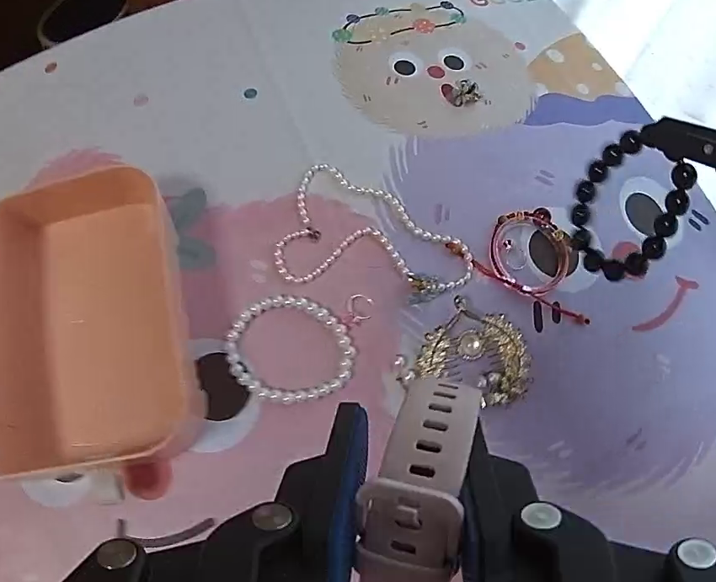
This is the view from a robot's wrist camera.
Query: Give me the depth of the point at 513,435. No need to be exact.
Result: Around 12 inches.
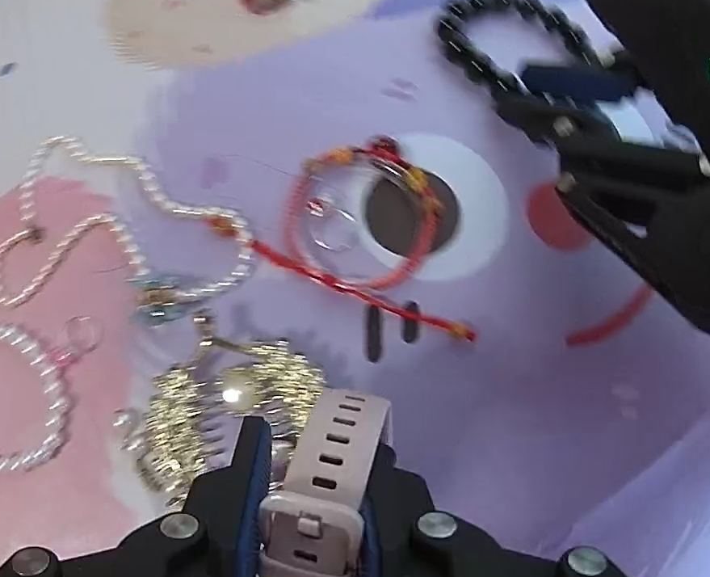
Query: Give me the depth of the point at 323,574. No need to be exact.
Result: Around 3 inches.
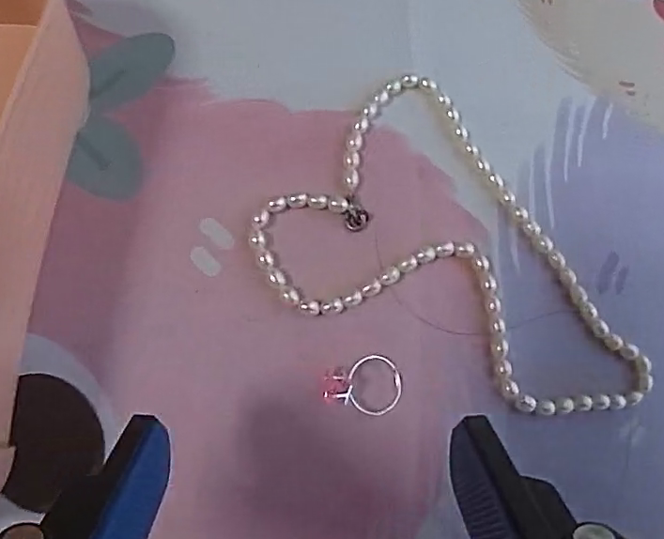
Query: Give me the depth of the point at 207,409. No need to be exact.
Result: Around 6 inches.
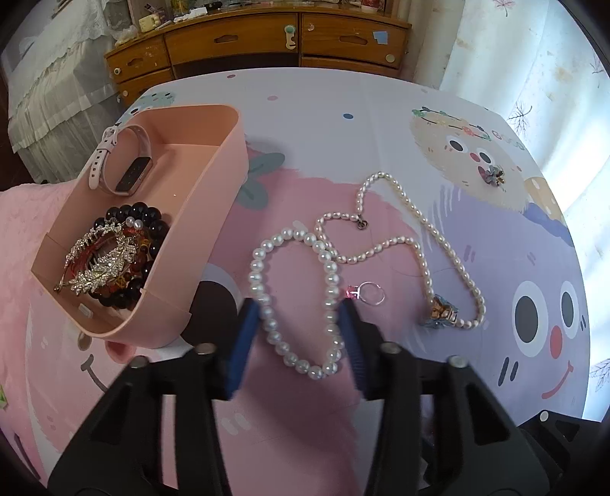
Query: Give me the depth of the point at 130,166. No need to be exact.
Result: Around 7 inches.
